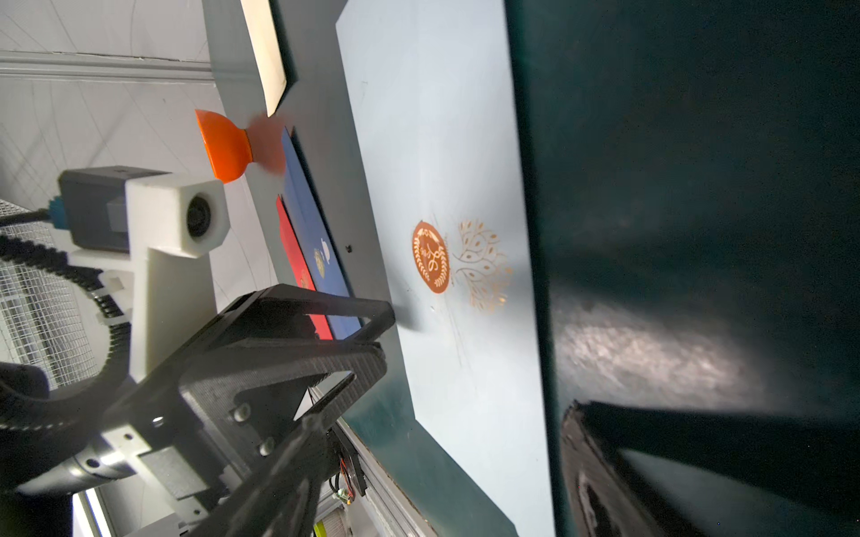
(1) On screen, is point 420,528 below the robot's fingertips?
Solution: yes
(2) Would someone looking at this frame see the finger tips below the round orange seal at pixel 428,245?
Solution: yes
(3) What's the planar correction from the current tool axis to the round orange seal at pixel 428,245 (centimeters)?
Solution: 0.5 to the left, then 3.5 up
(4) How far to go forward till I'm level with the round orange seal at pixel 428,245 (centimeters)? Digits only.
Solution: 6.2
